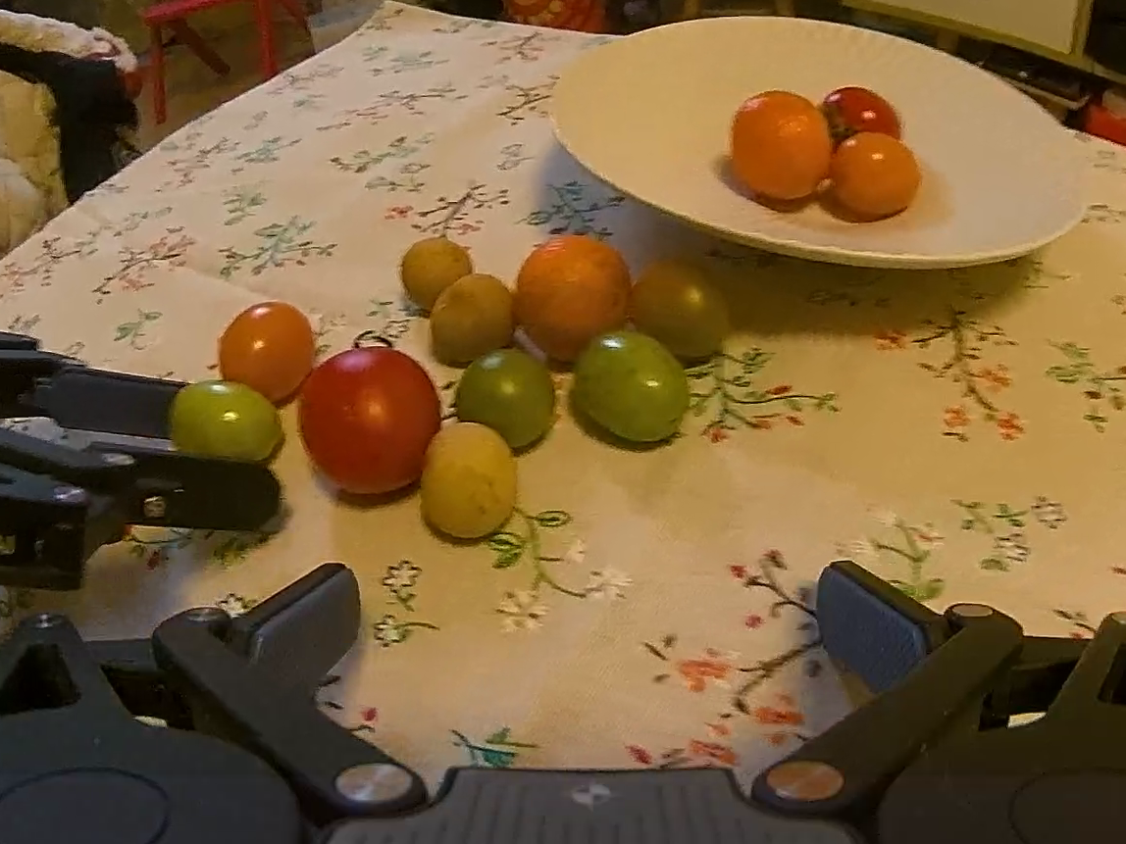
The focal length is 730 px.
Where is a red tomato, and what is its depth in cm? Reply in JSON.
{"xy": [367, 408], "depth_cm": 17.3}
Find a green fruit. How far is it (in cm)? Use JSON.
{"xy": [508, 390], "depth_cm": 18.5}
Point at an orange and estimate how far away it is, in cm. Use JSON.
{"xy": [574, 283], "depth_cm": 20.2}
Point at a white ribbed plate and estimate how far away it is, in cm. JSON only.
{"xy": [644, 111], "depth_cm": 28.1}
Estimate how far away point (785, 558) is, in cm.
16.2
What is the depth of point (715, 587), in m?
0.159
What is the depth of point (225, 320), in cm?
25.0
